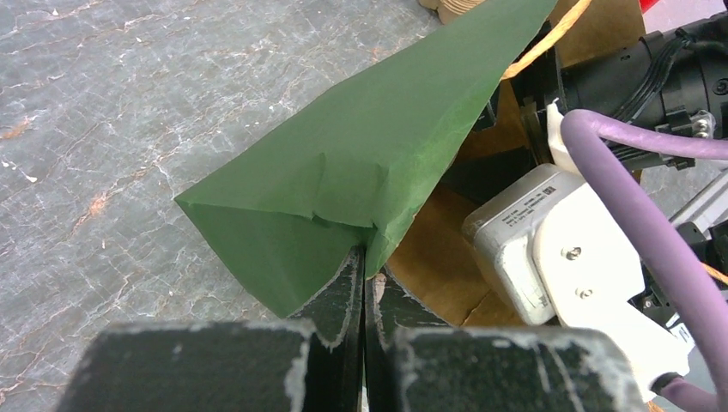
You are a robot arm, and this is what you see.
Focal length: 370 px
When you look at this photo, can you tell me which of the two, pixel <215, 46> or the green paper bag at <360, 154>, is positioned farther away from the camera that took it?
Pixel <215, 46>.
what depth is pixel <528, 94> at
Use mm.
Somewhere near 167 mm.
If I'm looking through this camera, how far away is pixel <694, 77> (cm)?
The depth is 14.0 cm.
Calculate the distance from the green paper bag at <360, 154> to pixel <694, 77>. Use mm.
Roughly 132 mm.
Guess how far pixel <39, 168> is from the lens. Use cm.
32.7 cm, roughly.
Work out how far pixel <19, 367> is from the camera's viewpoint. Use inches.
I'd estimate 11.0 in.
